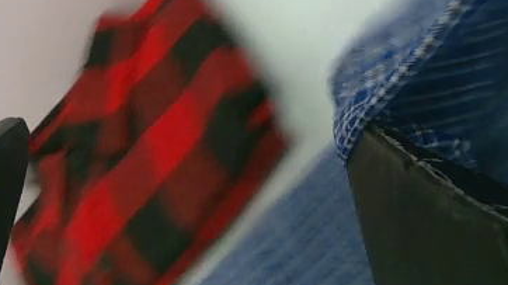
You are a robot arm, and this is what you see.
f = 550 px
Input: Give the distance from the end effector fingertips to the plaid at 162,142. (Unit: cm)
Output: approximately 16.3 centimeters
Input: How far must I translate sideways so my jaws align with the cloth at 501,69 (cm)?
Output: 8.8 centimeters right
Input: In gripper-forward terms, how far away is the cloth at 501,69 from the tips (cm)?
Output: approximately 1.3 centimeters
